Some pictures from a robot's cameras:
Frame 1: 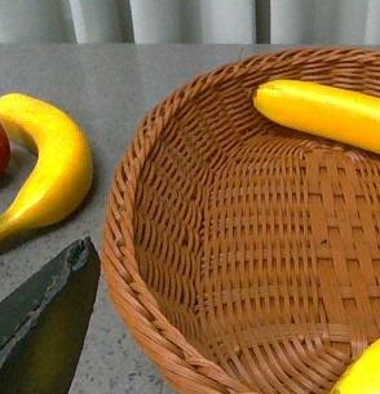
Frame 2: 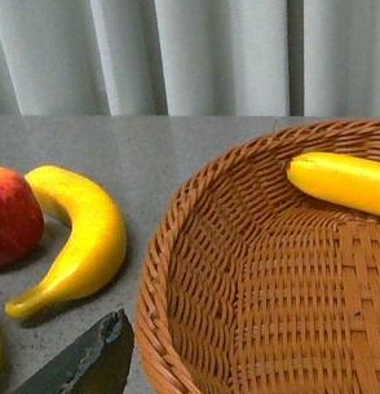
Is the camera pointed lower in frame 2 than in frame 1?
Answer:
No
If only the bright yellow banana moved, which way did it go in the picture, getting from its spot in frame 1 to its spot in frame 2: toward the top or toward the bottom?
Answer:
Toward the bottom
